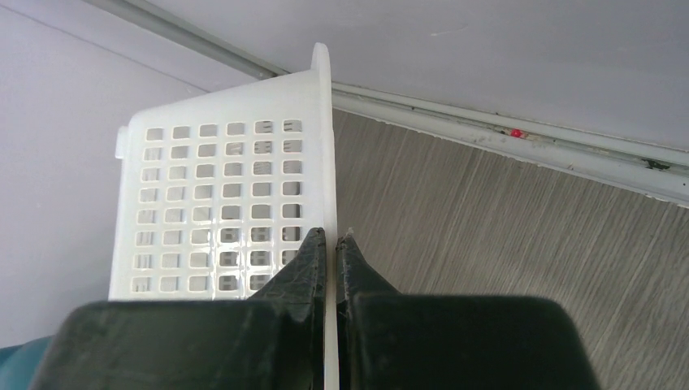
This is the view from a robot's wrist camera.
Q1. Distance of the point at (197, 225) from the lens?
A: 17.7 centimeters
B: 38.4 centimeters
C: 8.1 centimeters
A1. A: 17.7 centimeters

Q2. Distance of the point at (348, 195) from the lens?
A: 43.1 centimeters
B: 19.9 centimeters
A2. A: 43.1 centimeters

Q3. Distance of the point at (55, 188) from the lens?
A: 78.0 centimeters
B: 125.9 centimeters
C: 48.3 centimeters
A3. C: 48.3 centimeters

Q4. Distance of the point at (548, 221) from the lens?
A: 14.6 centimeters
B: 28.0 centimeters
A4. B: 28.0 centimeters

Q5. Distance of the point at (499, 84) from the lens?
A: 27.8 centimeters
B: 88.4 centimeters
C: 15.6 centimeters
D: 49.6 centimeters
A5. A: 27.8 centimeters

